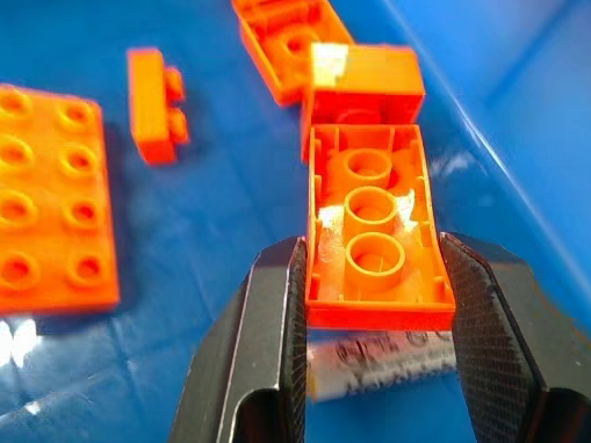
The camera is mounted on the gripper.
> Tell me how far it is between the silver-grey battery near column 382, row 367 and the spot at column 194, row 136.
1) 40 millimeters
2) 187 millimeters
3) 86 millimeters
3) 86 millimeters
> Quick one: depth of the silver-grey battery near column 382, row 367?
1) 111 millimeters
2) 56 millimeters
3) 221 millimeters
1) 111 millimeters
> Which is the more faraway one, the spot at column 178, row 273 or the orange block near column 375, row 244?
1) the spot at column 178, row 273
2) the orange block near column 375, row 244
1) the spot at column 178, row 273
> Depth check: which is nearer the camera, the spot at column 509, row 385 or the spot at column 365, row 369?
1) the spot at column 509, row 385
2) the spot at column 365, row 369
1) the spot at column 509, row 385
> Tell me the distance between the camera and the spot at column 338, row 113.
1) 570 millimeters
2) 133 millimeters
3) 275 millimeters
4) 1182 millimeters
2) 133 millimeters
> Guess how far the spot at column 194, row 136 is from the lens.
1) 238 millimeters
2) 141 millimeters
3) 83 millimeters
2) 141 millimeters
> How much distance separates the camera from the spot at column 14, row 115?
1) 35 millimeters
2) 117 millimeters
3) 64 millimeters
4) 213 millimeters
2) 117 millimeters
